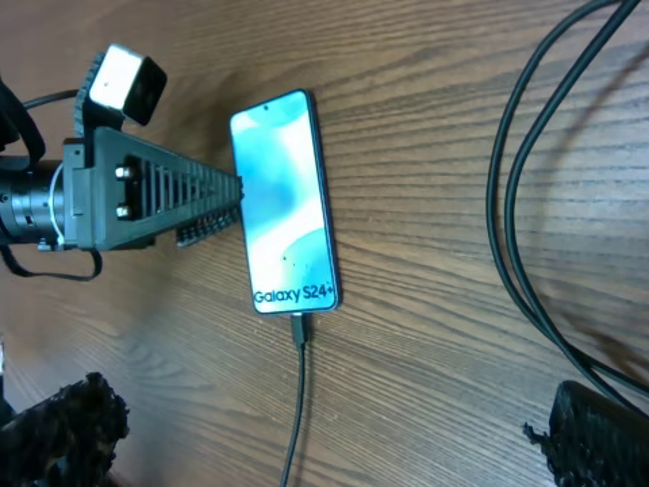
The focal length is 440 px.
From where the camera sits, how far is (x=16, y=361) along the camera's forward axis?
0.807m

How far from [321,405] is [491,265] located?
0.554ft

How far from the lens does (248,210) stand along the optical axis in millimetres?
353

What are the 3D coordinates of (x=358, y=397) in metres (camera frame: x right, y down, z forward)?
(0.024, 0.107, 0.305)

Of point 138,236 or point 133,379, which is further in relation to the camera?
point 133,379

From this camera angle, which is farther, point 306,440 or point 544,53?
point 306,440

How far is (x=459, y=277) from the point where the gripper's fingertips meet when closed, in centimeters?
17.5

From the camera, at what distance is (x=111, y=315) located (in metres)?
0.544

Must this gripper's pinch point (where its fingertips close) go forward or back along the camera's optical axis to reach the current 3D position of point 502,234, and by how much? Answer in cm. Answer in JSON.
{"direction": "forward", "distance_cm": 13.9}

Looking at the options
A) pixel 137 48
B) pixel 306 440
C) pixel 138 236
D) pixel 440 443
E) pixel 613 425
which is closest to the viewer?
pixel 613 425

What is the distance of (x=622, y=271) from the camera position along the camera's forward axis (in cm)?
20.0

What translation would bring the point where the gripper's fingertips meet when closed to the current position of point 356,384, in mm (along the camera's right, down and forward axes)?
(19, 64, 211)

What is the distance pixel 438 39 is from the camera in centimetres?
25.2

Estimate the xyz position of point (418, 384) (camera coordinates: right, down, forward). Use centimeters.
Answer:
(5.9, 8.9, 27.4)

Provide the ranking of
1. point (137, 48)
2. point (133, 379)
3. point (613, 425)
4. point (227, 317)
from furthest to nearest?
point (133, 379), point (137, 48), point (227, 317), point (613, 425)

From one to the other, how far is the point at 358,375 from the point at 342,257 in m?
0.082

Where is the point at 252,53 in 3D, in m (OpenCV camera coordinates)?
(-0.058, -0.153, 0.355)

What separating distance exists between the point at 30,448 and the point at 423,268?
8.86 inches

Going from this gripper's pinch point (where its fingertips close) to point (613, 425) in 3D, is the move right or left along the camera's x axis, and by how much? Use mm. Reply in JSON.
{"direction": "right", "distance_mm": 46}

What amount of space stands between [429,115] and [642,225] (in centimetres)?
12.5

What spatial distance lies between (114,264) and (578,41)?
1.678 ft

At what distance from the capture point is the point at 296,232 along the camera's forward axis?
12.69 inches

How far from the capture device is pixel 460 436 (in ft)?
0.844

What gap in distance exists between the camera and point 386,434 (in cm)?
29.2

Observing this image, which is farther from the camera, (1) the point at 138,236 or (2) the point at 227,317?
(2) the point at 227,317

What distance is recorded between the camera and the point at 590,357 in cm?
20.8

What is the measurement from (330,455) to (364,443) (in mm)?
36
